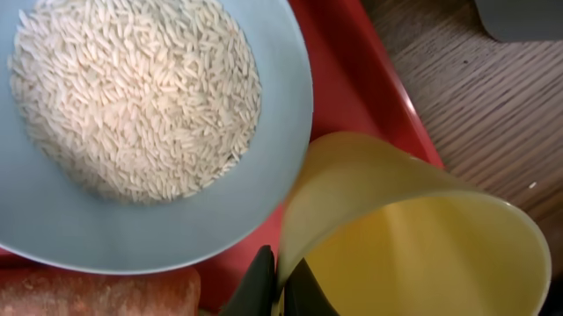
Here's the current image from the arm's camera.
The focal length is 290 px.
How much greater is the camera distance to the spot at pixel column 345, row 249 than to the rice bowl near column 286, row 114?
0.041 m.
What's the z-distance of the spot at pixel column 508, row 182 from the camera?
0.190 m.
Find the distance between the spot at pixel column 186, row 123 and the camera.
0.121 m.
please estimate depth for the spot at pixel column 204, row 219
0.123 m.
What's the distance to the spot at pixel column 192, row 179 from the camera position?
0.132 m.
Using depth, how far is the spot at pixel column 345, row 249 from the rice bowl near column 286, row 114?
0.081 m.
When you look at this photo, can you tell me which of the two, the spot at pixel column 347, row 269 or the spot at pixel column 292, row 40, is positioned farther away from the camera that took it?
The spot at pixel column 347, row 269.
